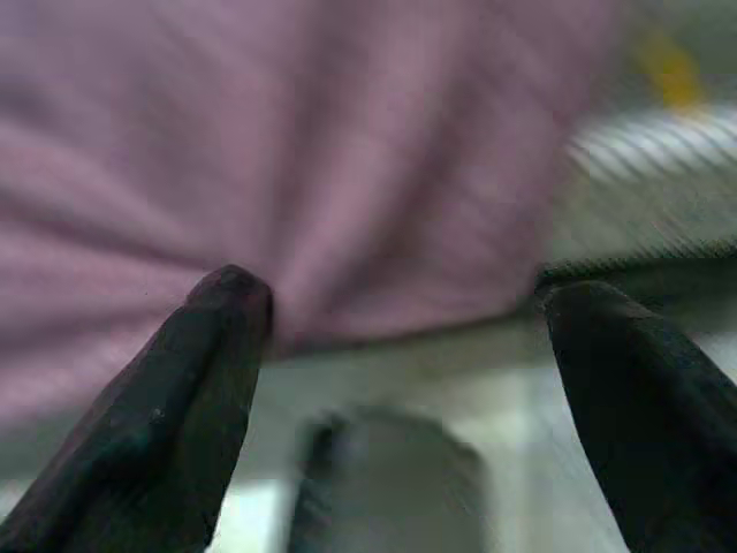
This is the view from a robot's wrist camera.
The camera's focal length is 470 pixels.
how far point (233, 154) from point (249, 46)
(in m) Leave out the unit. 0.019
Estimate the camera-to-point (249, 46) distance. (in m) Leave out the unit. 0.074
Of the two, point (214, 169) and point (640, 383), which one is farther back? point (214, 169)
